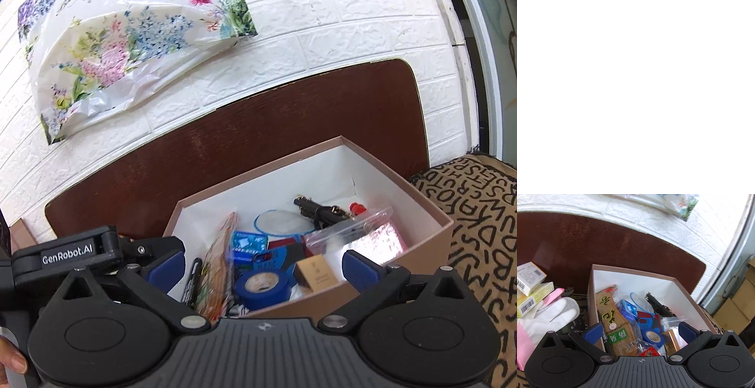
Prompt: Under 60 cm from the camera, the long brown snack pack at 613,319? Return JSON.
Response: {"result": true}

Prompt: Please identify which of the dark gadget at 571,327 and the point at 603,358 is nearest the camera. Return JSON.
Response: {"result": "point at 603,358"}

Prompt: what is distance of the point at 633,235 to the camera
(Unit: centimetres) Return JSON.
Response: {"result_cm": 29.5}

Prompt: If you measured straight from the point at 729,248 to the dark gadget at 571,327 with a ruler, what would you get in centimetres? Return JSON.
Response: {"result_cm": 84.9}

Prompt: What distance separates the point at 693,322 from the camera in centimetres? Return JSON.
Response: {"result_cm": 33.7}

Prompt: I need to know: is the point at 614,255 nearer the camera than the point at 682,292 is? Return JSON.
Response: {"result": true}

